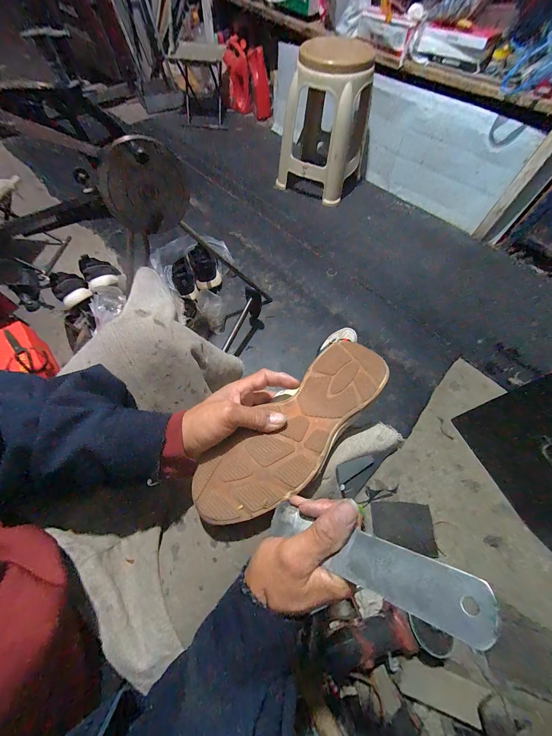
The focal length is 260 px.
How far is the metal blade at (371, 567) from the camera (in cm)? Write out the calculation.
Edge pixels: (278, 506), (500, 626)
True size ~ 18.9 cm
Apparent size = sqrt((500 - 278)**2 + (626 - 506)**2) = 252 px
Depth = focal length * true size / apparent size = 260 * 18.9 / 252 = 19.5 cm
